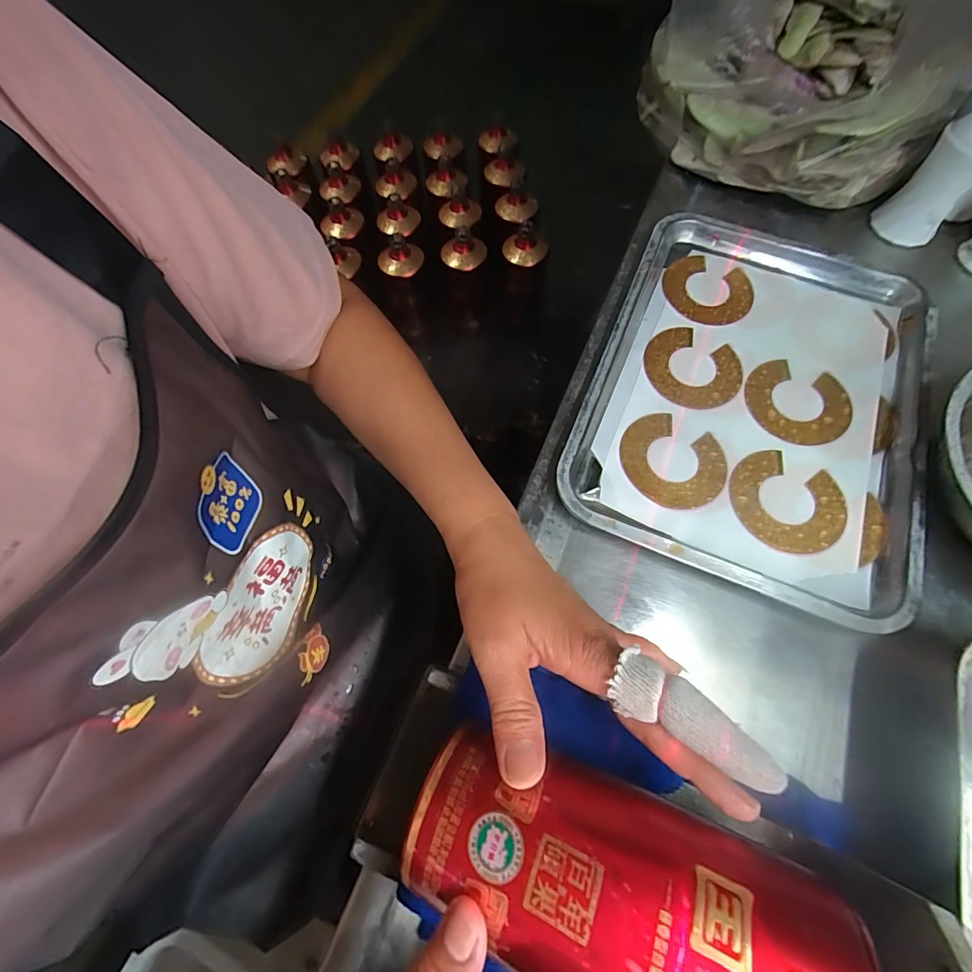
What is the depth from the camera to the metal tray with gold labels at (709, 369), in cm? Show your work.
Opposite edges: (558, 458), (922, 592)
True size across the line of sight ≈ 32.7 cm
Size in pixels = √((922 - 558)² + (592 - 458)²) = 388 px
Focal length ≈ 450 px
Distance from the camera = focal length · true size / size in pixels = 450 · 32.7 / 388 = 37.9 cm
